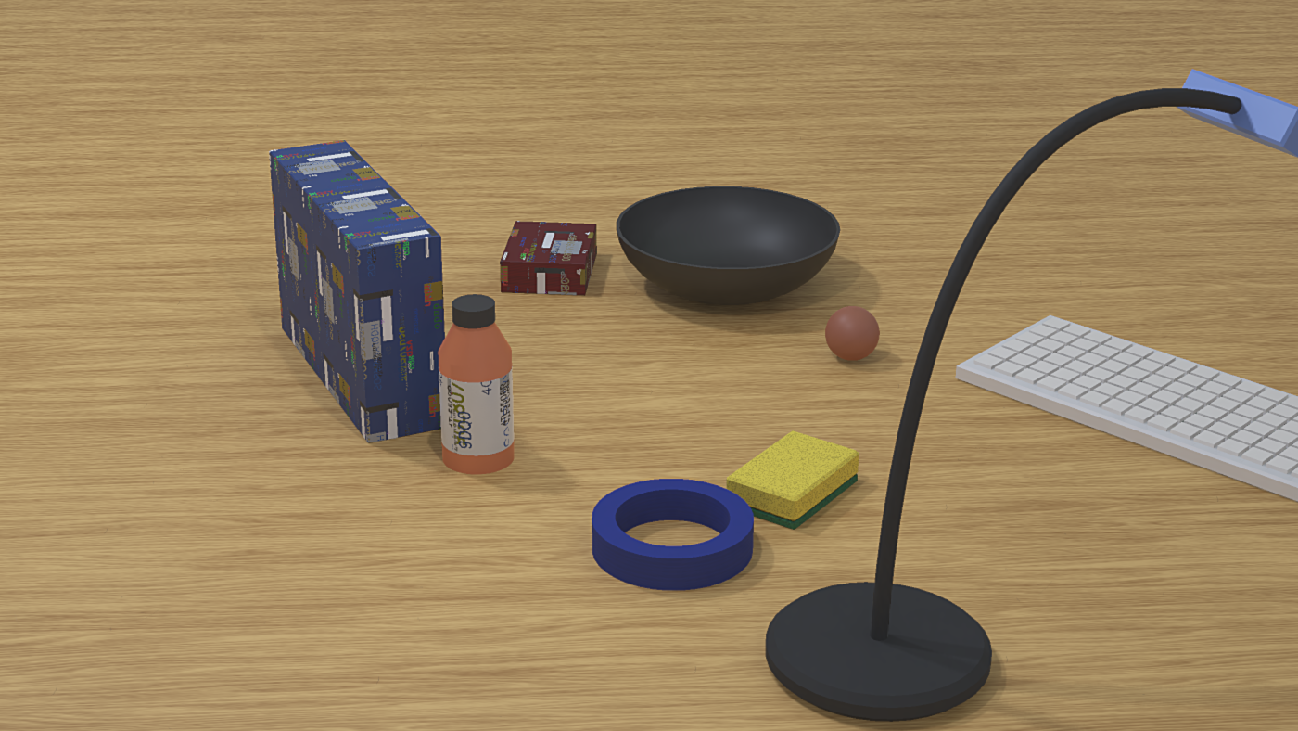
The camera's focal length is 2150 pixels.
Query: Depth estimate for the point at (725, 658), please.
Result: 1.31 metres
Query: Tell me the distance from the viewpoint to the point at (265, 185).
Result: 2.04 metres
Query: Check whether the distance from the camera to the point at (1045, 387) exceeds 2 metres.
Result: no
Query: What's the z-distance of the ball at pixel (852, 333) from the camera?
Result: 1.67 metres
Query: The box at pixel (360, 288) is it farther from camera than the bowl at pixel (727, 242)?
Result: no
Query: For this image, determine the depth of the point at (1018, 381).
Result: 1.63 metres
